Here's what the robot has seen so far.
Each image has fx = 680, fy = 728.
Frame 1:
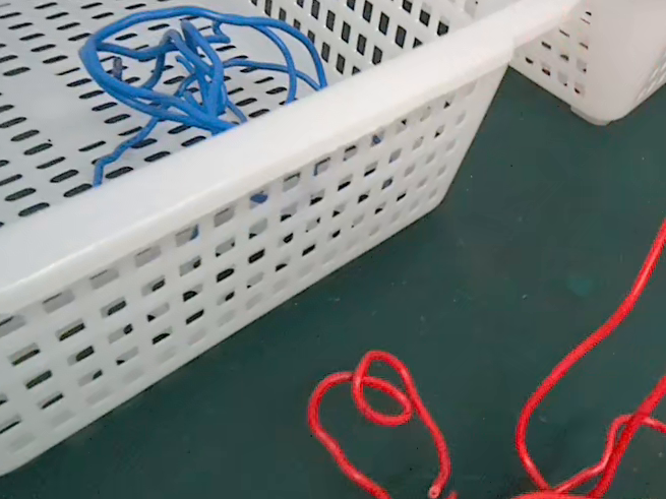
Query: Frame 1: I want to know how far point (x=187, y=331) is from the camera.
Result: The camera sees point (x=187, y=331) at a depth of 23.5 centimeters.
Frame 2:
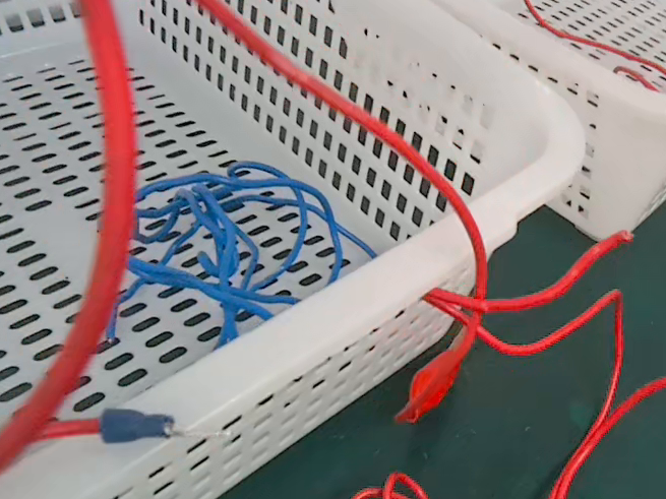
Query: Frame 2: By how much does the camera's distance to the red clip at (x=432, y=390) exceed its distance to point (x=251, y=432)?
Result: The depth of the red clip at (x=432, y=390) minus the depth of point (x=251, y=432) comes out to 5.3 centimeters.
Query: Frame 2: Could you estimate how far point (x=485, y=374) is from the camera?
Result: Point (x=485, y=374) has a depth from the camera of 28.8 centimeters.
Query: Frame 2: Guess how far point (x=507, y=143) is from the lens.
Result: Point (x=507, y=143) appears at a camera distance of 25.5 centimeters.
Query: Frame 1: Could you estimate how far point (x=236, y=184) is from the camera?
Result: Relative to the camera, point (x=236, y=184) sits at a depth of 16.2 centimeters.
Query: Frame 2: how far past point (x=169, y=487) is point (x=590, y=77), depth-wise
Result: Subtracting the depth of point (x=169, y=487) from that of point (x=590, y=77) gives 4.0 centimeters.
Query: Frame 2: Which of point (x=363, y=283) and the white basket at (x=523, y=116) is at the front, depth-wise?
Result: Comparing how far point (x=363, y=283) and the white basket at (x=523, y=116) are from the camera, the nearer is point (x=363, y=283).
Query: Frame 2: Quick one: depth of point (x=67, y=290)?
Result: Along the camera's viewing axis, point (x=67, y=290) is 32.6 centimeters out.
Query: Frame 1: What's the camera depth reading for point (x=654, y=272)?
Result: The estimated depth of point (x=654, y=272) from the camera is 27.5 centimeters.
